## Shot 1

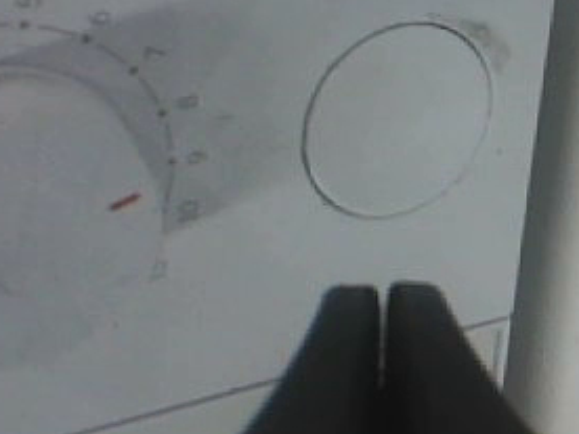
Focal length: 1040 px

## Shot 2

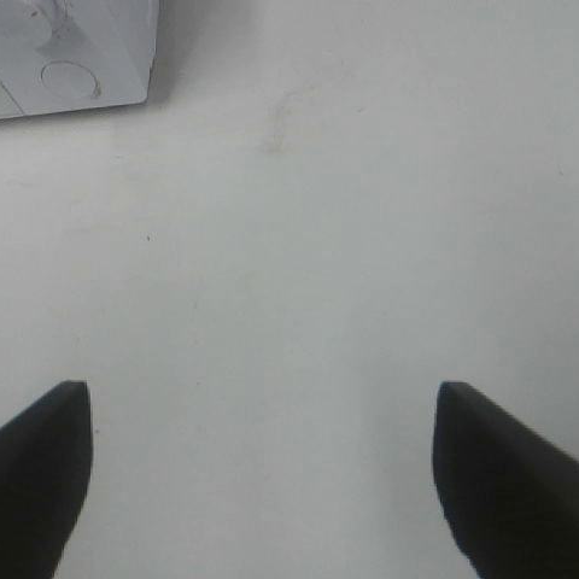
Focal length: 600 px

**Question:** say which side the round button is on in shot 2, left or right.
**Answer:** left

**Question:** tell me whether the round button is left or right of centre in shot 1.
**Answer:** right

